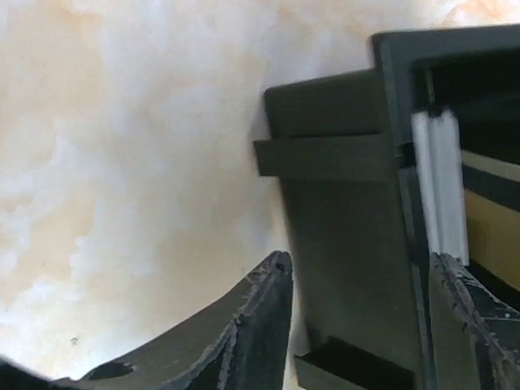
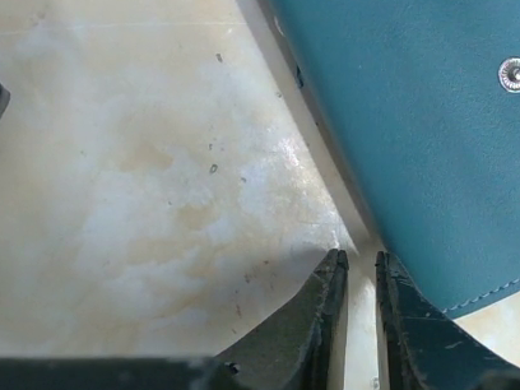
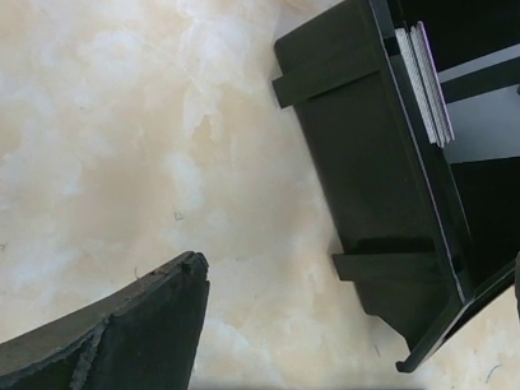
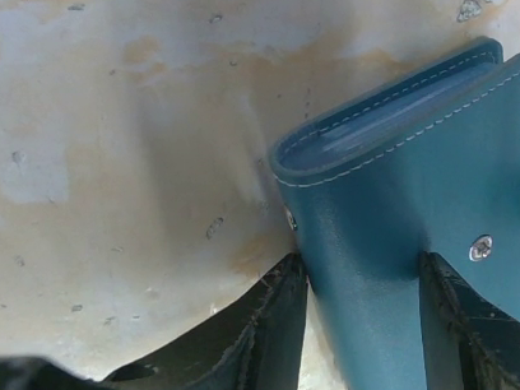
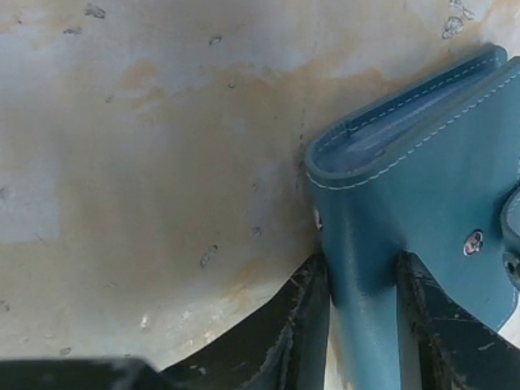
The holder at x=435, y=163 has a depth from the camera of 13.3 cm.
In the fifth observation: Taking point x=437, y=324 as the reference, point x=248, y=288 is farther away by 5.1 cm.
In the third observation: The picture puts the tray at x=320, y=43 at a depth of 24.4 cm.
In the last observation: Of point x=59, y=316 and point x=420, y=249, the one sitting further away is point x=420, y=249.
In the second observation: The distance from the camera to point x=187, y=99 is 14.5 cm.
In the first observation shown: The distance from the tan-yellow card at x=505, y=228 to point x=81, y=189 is 15.1 cm.
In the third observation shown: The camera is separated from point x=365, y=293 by 27.7 cm.
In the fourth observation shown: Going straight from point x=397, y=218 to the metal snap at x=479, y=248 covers 3.7 cm.
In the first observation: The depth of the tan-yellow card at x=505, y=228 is 20.1 cm.
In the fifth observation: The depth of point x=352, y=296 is 14.0 cm.
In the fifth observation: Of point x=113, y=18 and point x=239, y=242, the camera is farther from point x=239, y=242.
